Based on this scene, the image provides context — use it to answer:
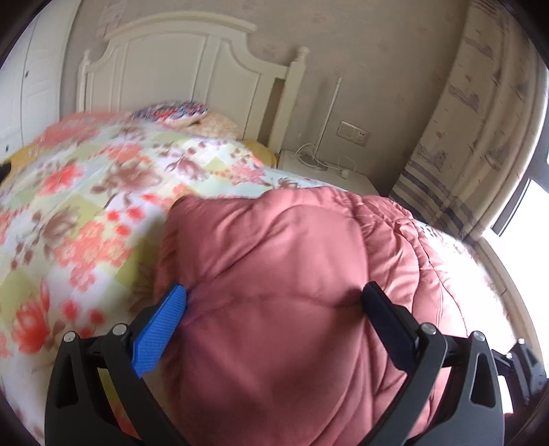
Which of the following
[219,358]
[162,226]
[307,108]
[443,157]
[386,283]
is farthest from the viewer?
[307,108]

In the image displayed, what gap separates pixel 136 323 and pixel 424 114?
4.325 ft

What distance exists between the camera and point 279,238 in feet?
0.378

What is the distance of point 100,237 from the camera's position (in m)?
0.145

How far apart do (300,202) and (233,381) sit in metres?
0.113

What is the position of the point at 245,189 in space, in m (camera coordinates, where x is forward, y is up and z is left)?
(0.337, 0.060, 0.045)

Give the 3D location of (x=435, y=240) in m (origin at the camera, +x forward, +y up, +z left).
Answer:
(0.410, -0.035, -0.401)

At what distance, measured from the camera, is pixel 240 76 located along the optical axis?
2.622ft

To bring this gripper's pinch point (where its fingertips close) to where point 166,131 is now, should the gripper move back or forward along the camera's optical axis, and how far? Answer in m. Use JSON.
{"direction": "forward", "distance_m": 0.195}

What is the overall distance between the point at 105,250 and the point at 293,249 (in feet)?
0.533

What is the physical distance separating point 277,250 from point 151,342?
0.076 meters

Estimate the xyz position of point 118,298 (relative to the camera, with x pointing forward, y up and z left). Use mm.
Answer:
(130, -59, 126)

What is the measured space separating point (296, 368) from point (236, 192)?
0.903 feet

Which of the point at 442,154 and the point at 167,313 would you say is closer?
the point at 167,313

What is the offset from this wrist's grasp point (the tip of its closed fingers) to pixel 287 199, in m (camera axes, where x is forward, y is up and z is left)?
(0.009, 0.053, -0.009)

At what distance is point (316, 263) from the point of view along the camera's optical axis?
108 millimetres

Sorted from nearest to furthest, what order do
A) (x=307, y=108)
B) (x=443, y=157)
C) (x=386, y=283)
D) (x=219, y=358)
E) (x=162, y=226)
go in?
(x=219, y=358), (x=386, y=283), (x=162, y=226), (x=443, y=157), (x=307, y=108)

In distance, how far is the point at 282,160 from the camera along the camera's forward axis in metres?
0.909

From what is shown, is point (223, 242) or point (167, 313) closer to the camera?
point (167, 313)

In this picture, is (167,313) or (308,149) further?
(308,149)

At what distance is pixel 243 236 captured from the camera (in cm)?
11.6

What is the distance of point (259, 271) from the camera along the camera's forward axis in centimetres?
10.3

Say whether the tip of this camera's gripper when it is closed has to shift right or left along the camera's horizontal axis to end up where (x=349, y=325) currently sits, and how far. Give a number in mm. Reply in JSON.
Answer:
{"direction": "right", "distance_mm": 38}

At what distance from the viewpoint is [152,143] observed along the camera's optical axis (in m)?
0.275

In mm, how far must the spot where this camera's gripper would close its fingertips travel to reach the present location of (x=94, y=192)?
213

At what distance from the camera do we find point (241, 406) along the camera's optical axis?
0.065 metres

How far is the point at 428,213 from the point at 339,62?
802 mm
